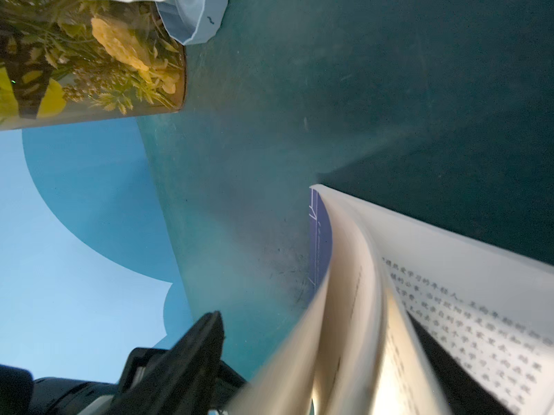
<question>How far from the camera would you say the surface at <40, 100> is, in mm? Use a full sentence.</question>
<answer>In camera coordinates, the surface at <40, 100> has a depth of 234 mm.</answer>
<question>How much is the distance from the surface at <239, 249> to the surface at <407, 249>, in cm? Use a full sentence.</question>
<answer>From the surface at <239, 249> to the surface at <407, 249> it is 20.3 cm.</answer>
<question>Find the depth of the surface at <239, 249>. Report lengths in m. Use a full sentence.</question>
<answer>In this image, the depth of the surface at <239, 249> is roughly 0.278 m.</answer>
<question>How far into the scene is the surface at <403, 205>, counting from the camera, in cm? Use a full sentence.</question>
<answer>The surface at <403, 205> lies at roughly 10.7 cm from the camera.</answer>
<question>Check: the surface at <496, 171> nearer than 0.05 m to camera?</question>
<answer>no</answer>
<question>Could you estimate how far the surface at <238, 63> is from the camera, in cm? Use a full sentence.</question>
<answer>Looking through the camera, the surface at <238, 63> is about 18.6 cm away.</answer>
